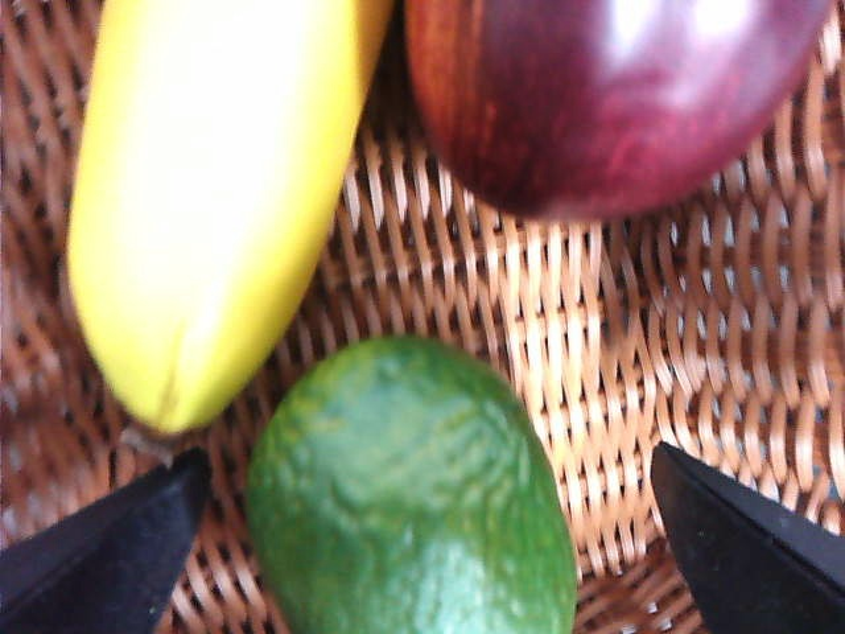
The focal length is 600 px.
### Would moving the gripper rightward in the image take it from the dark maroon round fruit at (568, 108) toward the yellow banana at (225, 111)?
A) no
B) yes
A

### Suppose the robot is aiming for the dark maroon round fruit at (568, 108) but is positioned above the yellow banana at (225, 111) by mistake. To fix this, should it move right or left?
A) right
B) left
A

